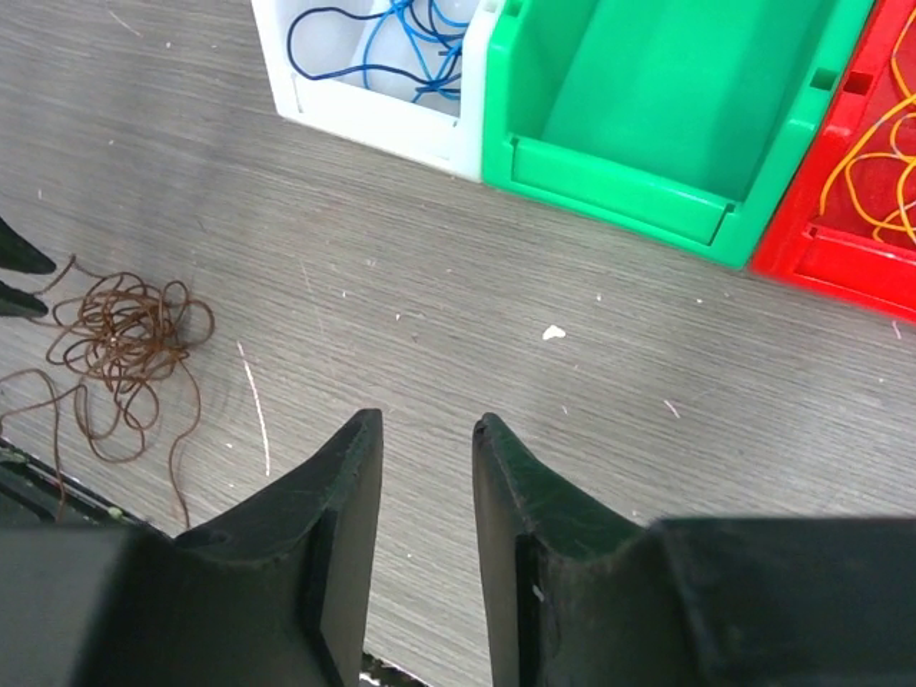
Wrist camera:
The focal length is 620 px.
Prompt: How far from the tips of my gripper is the white bin near [428, 132] (cm)?
Response: 18.2 centimeters

Prompt: How far do the arm's fingertips sit from the green bin near [660, 96] (cm)?
Response: 22.5 centimeters

Prompt: Hey, is the red plastic bin near [820, 254] within 10 centimeters of your fingertips right now?
Response: nope

